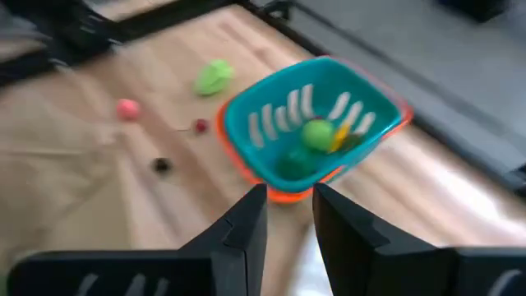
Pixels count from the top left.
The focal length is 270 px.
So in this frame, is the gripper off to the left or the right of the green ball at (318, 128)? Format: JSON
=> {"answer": "left"}
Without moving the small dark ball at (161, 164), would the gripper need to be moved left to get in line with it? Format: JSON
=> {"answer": true}
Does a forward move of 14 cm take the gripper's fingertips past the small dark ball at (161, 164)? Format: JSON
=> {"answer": false}
